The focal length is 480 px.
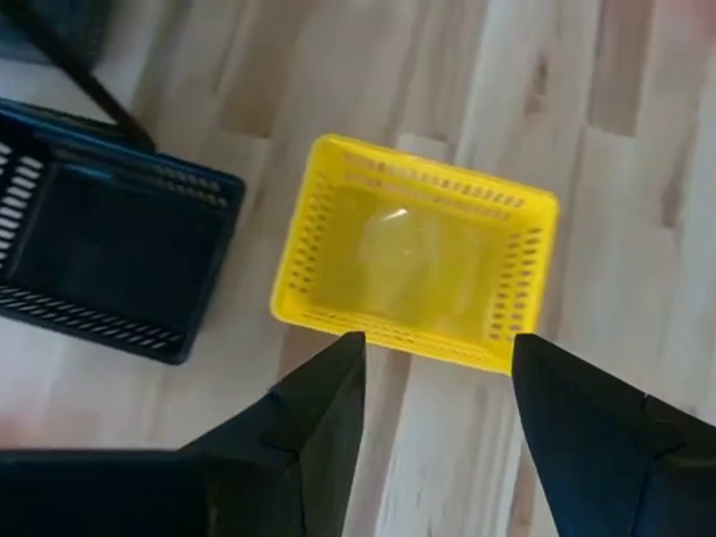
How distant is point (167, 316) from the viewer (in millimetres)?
330

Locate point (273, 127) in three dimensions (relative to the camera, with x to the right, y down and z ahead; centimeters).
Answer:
(-5.9, -10.0, 35.1)

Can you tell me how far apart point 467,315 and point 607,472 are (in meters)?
0.27

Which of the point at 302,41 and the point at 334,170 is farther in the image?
the point at 302,41

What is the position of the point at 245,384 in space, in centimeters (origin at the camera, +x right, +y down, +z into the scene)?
(-7.4, 7.7, 32.9)

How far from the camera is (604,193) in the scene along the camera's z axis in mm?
347

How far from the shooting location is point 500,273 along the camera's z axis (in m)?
0.33

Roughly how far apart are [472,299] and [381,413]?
0.10 m

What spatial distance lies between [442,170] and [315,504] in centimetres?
24.9

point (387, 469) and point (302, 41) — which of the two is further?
point (302, 41)

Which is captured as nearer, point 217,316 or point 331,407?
point 331,407

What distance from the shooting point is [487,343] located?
0.33 m

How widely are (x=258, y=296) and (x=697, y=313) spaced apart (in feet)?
1.05

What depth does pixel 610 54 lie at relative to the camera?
1.184 feet

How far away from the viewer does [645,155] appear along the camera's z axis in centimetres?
35.1

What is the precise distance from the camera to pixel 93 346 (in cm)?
33.2

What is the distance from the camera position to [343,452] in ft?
0.27
